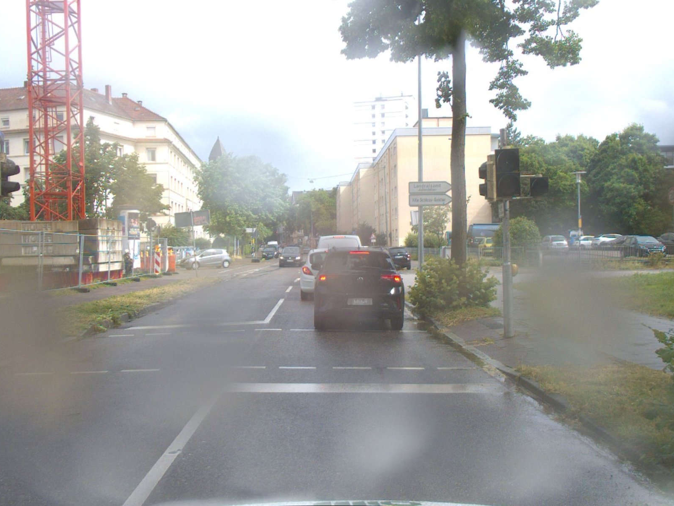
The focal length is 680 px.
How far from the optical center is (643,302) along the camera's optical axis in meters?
14.2

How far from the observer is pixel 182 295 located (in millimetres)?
22844

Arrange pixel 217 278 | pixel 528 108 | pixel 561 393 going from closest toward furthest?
pixel 561 393 → pixel 528 108 → pixel 217 278

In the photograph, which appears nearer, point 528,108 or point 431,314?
point 431,314

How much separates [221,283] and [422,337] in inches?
774

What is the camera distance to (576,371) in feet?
25.2

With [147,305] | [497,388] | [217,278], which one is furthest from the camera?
[217,278]

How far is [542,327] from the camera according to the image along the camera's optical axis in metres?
11.7

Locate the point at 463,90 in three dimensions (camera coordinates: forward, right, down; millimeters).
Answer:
(14842, 2749, -3388)

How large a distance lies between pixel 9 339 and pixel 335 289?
19.3 feet

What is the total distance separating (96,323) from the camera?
1403 cm

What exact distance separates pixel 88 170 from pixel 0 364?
3477cm

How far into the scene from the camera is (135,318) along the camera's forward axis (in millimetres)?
16842

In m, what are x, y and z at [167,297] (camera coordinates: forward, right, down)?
(21.21, -5.30, 1.34)

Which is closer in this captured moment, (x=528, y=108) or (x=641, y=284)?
(x=528, y=108)

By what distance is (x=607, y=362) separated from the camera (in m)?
8.19

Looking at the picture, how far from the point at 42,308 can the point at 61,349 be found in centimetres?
673

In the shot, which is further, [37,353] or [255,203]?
[255,203]

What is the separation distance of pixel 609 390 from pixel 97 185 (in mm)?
41492

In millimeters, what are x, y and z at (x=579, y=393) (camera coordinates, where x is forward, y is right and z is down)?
(6677, 2370, 1310)

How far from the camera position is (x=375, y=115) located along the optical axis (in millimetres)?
21107

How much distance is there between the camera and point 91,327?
13.7 metres

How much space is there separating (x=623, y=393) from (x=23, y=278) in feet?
106
